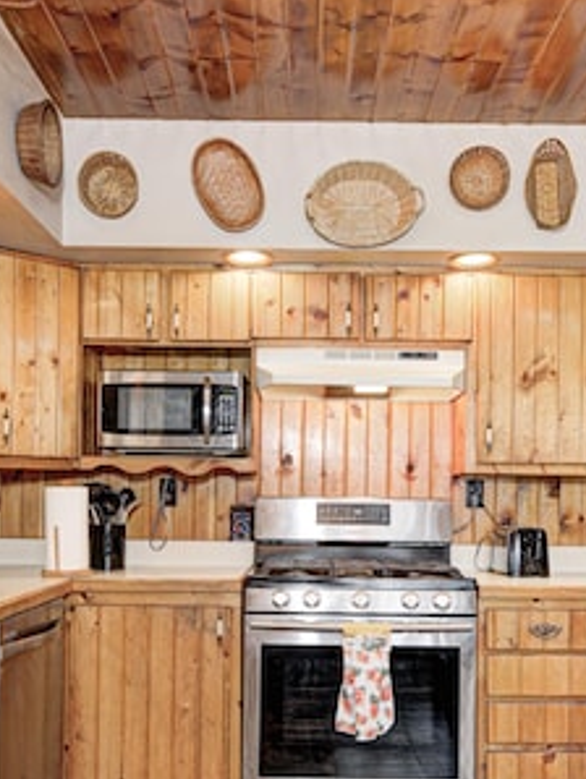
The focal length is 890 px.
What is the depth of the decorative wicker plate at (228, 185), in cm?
324.6
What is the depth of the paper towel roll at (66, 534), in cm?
336.1
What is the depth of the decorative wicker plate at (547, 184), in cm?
326.6
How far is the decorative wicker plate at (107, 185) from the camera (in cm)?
327.5
